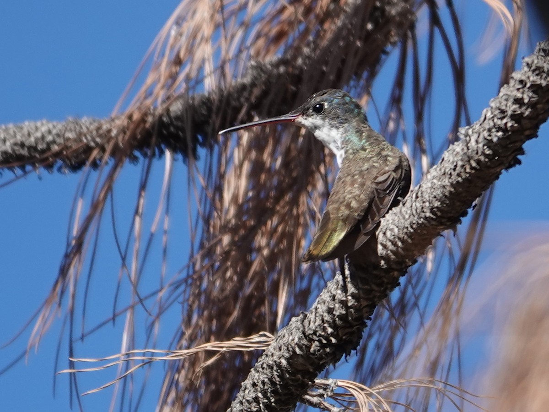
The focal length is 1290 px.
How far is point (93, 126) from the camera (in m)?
0.394
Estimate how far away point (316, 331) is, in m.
0.308
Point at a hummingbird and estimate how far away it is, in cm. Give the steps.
Pixel: (356, 175)
Edges: (329, 89), (364, 242)
Apparent size = sqrt((364 - 329)**2 + (242 - 89)**2) = 157 px
Actual size ~ 4.3 cm
Depth = focal length * actual size / apparent size = 1290 * 4.3 / 157 = 35.3 cm
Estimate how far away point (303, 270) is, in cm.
36.4
